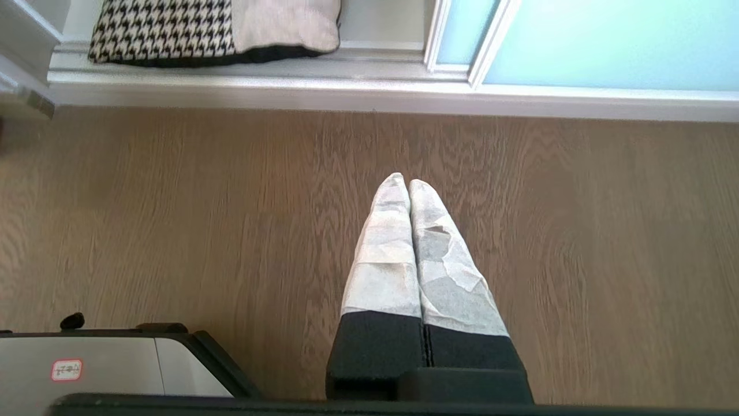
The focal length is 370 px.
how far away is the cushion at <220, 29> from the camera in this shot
Its depth is about 0.603 meters.

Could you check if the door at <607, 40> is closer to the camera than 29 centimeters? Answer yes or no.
No.

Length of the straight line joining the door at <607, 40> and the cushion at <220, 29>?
Roughly 0.609 meters in a straight line.

